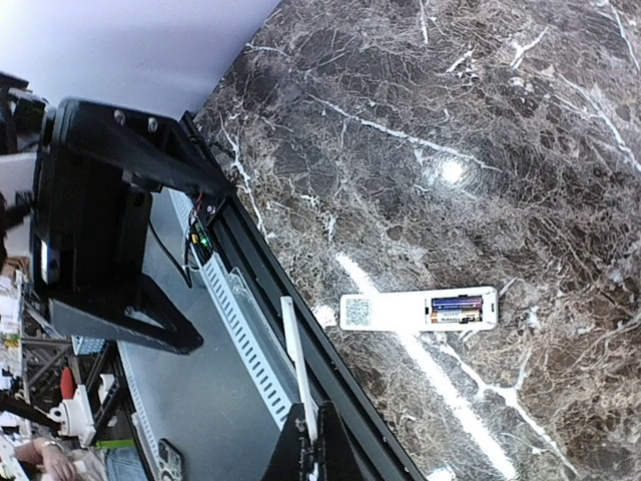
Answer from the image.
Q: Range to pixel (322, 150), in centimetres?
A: 41.2cm.
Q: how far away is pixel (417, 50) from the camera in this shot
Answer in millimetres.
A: 349mm.
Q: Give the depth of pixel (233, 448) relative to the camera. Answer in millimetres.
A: 411mm.
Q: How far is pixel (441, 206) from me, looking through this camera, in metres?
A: 0.307m.
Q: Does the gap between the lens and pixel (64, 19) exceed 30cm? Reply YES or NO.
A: YES.
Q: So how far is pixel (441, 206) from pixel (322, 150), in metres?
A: 0.171m.
